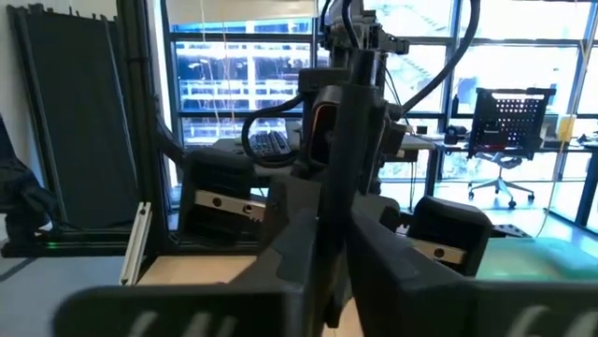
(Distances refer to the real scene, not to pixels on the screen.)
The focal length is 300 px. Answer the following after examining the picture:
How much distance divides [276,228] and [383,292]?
0.114 m

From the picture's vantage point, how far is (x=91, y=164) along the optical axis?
8.016 feet

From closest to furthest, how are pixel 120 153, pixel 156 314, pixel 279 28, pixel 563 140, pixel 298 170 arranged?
pixel 156 314, pixel 298 170, pixel 563 140, pixel 120 153, pixel 279 28

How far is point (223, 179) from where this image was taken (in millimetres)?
171

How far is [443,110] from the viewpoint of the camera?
137.81 inches

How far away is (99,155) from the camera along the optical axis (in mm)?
2483

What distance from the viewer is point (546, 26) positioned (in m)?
3.260

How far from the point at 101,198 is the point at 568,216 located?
414.6 cm

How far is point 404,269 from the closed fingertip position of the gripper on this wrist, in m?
0.047

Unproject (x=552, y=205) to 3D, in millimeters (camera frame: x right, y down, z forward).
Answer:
(2500, 371, 3016)

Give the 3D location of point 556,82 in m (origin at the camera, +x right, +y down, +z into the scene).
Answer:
(2.877, -0.978, 3.420)

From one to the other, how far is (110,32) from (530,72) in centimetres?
427.2

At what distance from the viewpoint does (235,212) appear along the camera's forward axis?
0.576 ft

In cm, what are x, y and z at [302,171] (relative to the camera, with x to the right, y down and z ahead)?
(-0.1, 0.2, 18.4)

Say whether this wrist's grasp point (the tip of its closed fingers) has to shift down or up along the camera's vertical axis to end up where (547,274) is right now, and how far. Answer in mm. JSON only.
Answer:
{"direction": "down", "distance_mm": 160}

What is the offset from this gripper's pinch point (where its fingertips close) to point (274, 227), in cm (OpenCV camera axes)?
(-2.8, 1.5, 6.7)

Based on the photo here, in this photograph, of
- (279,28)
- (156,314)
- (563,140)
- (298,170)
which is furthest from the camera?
(279,28)

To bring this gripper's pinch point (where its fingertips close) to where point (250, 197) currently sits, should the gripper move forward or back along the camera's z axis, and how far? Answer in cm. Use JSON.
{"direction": "forward", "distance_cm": 7.2}

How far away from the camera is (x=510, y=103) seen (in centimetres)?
201.3

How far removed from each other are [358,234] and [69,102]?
2956 millimetres

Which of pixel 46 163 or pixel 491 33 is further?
pixel 491 33

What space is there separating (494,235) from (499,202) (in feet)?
10.071

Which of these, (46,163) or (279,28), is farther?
(279,28)

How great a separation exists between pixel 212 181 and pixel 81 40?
2.962 meters

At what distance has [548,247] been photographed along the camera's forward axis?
526 mm

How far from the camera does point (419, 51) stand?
3.365m

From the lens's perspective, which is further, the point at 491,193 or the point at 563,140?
the point at 491,193
